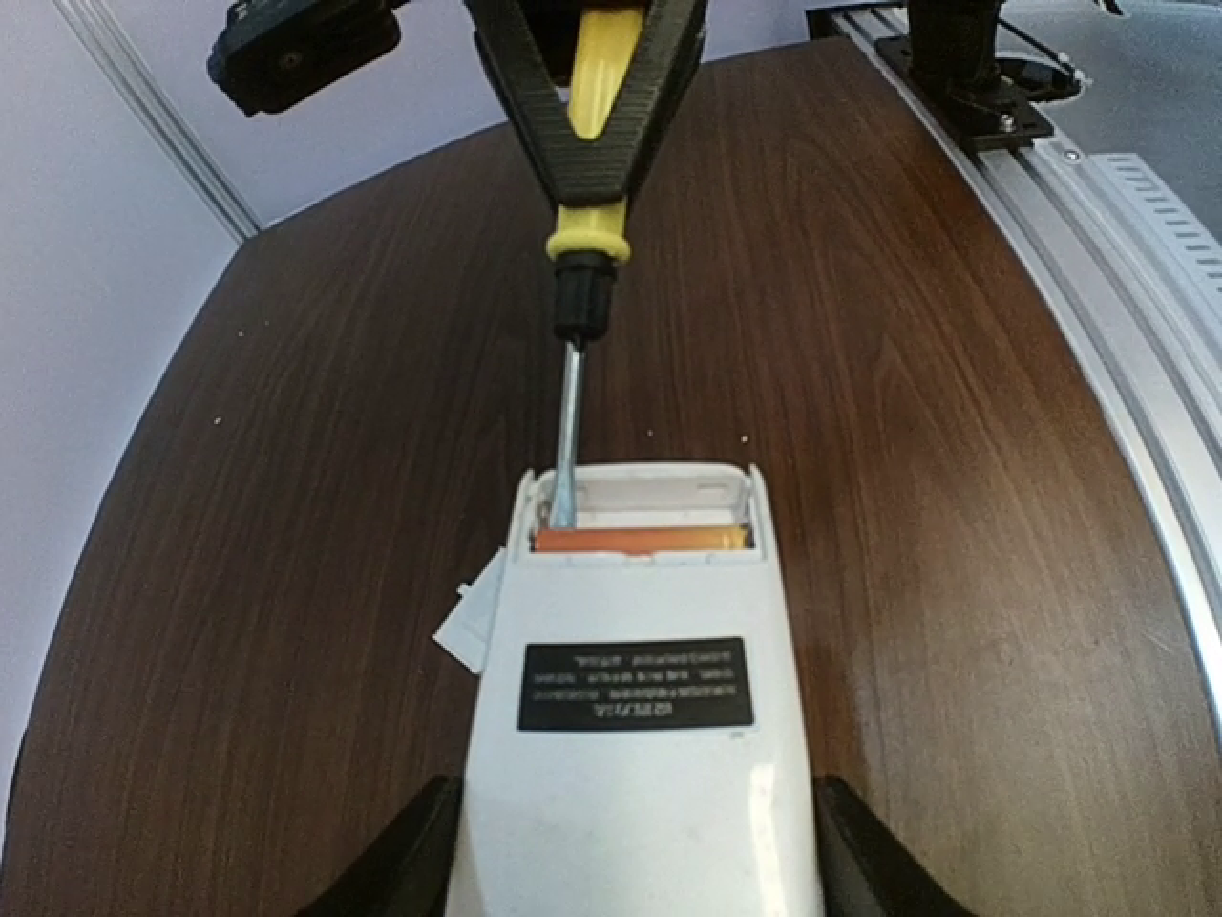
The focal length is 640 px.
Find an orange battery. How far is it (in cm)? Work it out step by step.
Position in the image: (697, 535)
Endpoints: (535, 542), (747, 539)
Apparent size = sqrt((747 - 535)^2 + (542 - 539)^2) = 212 px
Actual size ≈ 3.9 cm
Depth = focal length * actual size / apparent size = 640 * 3.9 / 212 = 11.8 cm
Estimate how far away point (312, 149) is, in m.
0.62
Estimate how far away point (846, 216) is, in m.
0.32
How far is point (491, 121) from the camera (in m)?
0.59
